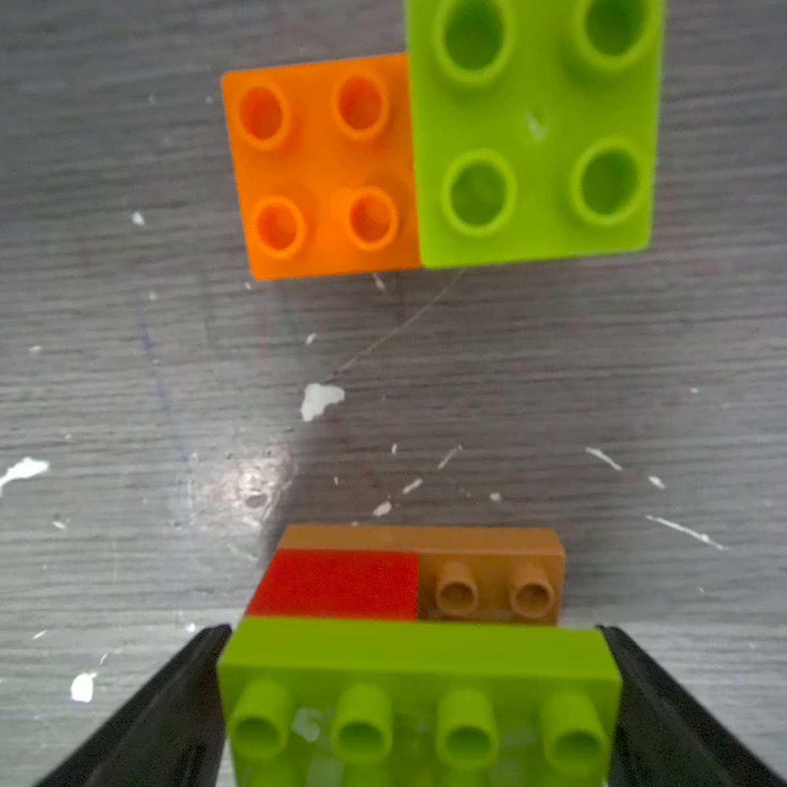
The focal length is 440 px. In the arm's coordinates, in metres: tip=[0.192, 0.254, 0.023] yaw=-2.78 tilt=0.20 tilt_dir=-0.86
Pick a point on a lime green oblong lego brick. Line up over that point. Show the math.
Lime green oblong lego brick: at (420, 709)
Going straight down, the gripper lands at: (427, 646)
Offset right in the picture ≈ 0.001 m
Offset up in the picture ≈ 0.010 m (measured parallel to the ground, though from here the point appears below the landing spot)
Picture right, in the arm's axes = (cos(yaw), sin(yaw)) = (cos(-2.78), sin(-2.78)) = (-0.935, -0.354)
Picture up, in the arm's axes = (-sin(yaw), cos(yaw)) = (0.354, -0.935)
Move = offset right * picture right + offset up * picture up = 0.001 * (-0.935, -0.354) + 0.010 * (0.354, -0.935) = (0.003, -0.010) m
Goal = tip + move = (0.192, 0.254) + (0.003, -0.010) = (0.195, 0.244) m
Length of the move = sqrt(0.003^2 + (-0.010)^2) = 0.010 m
Lined up before the move (within 0.02 m)? 0.010 < 0.02, so yes
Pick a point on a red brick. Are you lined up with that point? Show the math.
Red brick: at (337, 585)
Going straight down, the gripper lands at: (427, 646)
Offset right in the picture ≈ -0.018 m
Offset up in the picture ≈ 0.018 m
Picture right, in the arm's axes = (cos(yaw), sin(yaw)) = (cos(-2.78), sin(-2.78)) = (-0.935, -0.354)
Picture up, in the arm's axes = (-sin(yaw), cos(yaw)) = (0.354, -0.935)
Move = offset right * picture right + offset up * picture up = -0.018 * (-0.935, -0.354) + 0.018 * (0.354, -0.935) = (0.023, -0.010) m
Goal = tip + move = (0.192, 0.254) + (0.023, -0.010) = (0.215, 0.244) m
Length of the move = sqrt(0.023^2 + (-0.010)^2) = 0.025 m
Lined up (within 0.02 m)? 0.025 >= 0.02, so no
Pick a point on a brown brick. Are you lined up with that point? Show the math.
Brown brick: at (493, 578)
Going straight down, the gripper lands at: (427, 646)
Offset right in the picture ≈ 0.014 m
Offset up in the picture ≈ 0.014 m
Picture right, in the arm's axes = (cos(yaw), sin(yaw)) = (cos(-2.78), sin(-2.78)) = (-0.935, -0.354)
Picture up, in the arm's axes = (-sin(yaw), cos(yaw)) = (0.354, -0.935)
Move = offset right * picture right + offset up * picture up = 0.014 * (-0.935, -0.354) + 0.014 * (0.354, -0.935) = (-0.008, -0.018) m
Goal = tip + move = (0.192, 0.254) + (-0.008, -0.018) = (0.184, 0.236) m
Length of the move = sqrt((-0.008)^2 + (-0.018)^2) = 0.01970 m
Lined up (within 0.02 m)? 0.01970 < 0.02, so yes
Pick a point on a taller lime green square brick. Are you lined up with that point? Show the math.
Taller lime green square brick: at (535, 130)
Going straight down, the gripper lands at: (427, 646)
Offset right in the picture ≈ 0.013 m
Offset up in the picture ≈ 0.089 m
Picture right, in the arm's axes = (cos(yaw), sin(yaw)) = (cos(-2.78), sin(-2.78)) = (-0.935, -0.354)
Picture up, in the arm's axes = (-sin(yaw), cos(yaw)) = (0.354, -0.935)
Move = offset right * picture right + offset up * picture up = 0.013 * (-0.935, -0.354) + 0.089 * (0.354, -0.935) = (0.019, -0.088) m
Goal = tip + move = (0.192, 0.254) + (0.019, -0.088) = (0.211, 0.166) m
Length of the move = sqrt(0.019^2 + (-0.088)^2) = 0.090 m
Lined up (within 0.02 m)? 0.090 >= 0.02, so no
